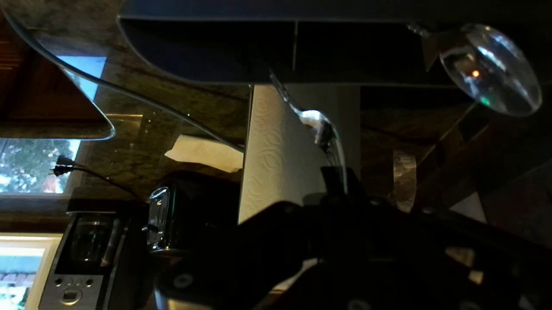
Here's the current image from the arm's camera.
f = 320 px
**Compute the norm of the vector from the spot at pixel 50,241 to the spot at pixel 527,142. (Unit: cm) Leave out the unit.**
146

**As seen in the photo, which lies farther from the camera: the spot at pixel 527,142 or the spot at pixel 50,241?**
spot at pixel 50,241

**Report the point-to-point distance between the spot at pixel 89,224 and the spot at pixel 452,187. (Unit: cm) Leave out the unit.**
103

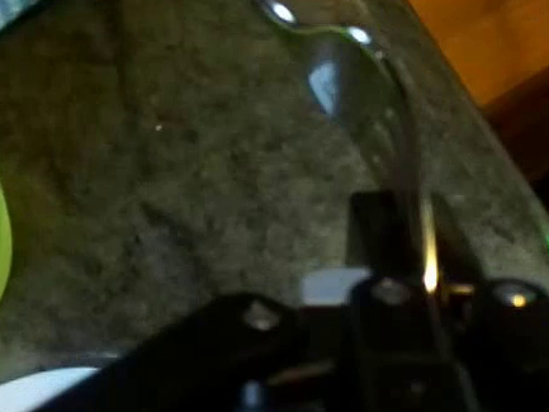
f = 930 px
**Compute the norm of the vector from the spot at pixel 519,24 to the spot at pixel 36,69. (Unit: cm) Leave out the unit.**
103

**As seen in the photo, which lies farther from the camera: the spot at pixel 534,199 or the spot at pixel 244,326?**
spot at pixel 534,199

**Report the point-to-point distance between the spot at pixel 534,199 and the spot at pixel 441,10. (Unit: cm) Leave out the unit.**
96

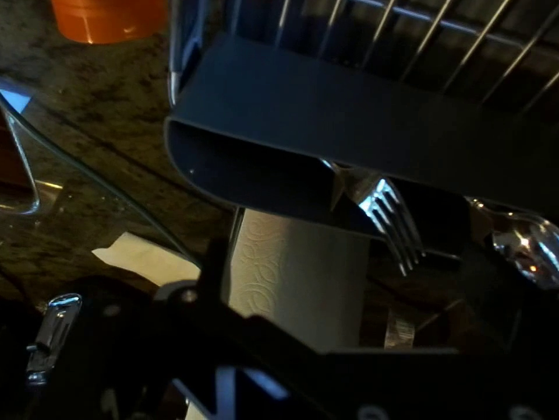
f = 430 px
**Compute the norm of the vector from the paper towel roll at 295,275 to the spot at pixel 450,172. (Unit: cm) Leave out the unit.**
18

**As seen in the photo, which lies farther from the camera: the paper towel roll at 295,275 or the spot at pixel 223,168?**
paper towel roll at 295,275

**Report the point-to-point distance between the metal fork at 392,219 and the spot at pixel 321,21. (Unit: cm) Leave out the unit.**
14

